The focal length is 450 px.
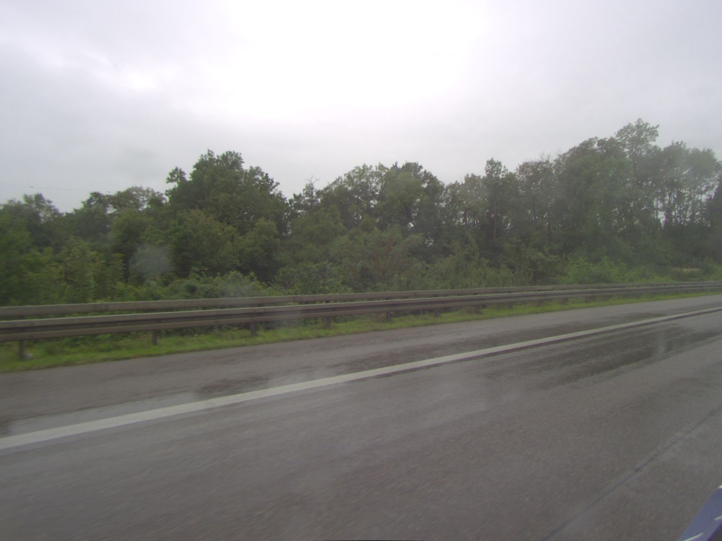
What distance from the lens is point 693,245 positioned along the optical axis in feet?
252

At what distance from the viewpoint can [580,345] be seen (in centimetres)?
858

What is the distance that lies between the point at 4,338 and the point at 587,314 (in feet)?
49.5

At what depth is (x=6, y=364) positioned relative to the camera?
6.99m

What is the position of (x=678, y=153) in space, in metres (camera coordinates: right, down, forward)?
(54.85, -19.38, 75.57)

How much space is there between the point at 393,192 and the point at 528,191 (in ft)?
72.7

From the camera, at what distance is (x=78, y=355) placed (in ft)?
24.5

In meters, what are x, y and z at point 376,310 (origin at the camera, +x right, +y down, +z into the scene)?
(0.39, 1.01, 11.64)

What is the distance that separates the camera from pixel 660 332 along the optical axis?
10.4m

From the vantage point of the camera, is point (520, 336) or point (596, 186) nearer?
point (520, 336)

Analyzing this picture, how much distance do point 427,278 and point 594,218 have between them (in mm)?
47130

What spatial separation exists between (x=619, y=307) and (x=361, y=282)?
10.1 m

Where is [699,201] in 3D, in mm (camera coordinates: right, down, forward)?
(58830, -11493, 76007)

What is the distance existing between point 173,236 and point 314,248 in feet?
44.5

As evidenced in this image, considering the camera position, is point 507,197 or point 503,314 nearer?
point 503,314

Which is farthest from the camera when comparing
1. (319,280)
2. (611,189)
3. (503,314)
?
(611,189)

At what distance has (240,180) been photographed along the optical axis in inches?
2527

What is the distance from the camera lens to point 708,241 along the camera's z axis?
2925 inches

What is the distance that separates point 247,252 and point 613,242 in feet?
150

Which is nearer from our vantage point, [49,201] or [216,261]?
[216,261]

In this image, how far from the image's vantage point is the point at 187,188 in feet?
213

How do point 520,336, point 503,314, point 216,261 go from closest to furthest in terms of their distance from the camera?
point 520,336 < point 503,314 < point 216,261

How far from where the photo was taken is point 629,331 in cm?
1053
